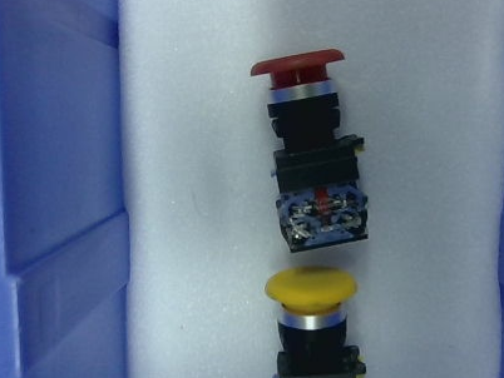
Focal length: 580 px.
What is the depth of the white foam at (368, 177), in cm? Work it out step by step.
Real span ≈ 16.9 cm
Endpoints: (125, 181), (502, 176)
Span in the image = √((502 − 125)² + (181 − 176)²) = 377 px
Depth = focal length × real span ÷ span in the image = 580 × 16.9 ÷ 377 = 26.0 cm
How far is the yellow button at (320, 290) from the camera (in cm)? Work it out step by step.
Real span ≈ 3.7 cm
Endpoints: (266, 290), (355, 290)
Span in the image = 355 − 266 = 89 px
Depth = focal length × real span ÷ span in the image = 580 × 3.7 ÷ 89 = 24.1 cm
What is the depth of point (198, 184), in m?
0.26
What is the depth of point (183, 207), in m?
0.26
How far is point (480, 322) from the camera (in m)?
0.27
